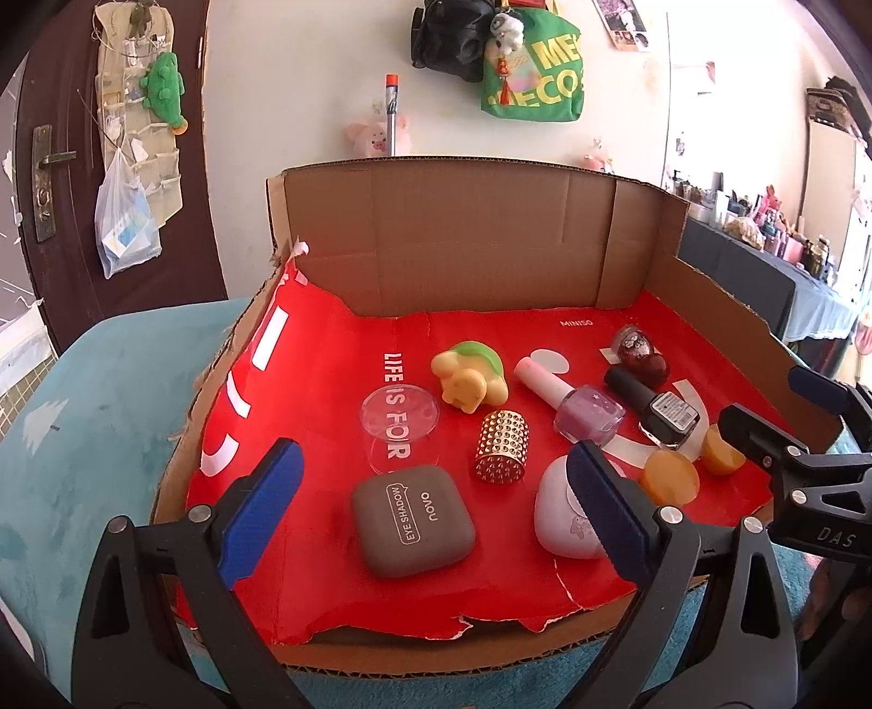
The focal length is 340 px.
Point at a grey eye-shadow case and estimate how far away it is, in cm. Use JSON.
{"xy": [413, 518], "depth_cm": 12.5}
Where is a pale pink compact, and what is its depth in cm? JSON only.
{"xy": [564, 518], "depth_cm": 11.8}
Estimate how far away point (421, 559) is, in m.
0.112
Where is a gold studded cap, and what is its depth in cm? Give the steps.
Position in the image: (502, 446)
Opposite edges: (477, 444), (527, 450)
Size in pixels = sqrt((527 - 477)^2 + (450 - 444)^2) = 50 px
Physical size: about 2.4 cm
Distance from the camera = focal length * physical size / size in pixels = 340 * 2.4 / 50 = 16.3 cm
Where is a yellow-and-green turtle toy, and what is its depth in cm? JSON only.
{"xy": [470, 374], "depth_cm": 18.1}
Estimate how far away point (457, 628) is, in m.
0.086
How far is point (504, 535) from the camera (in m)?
0.134
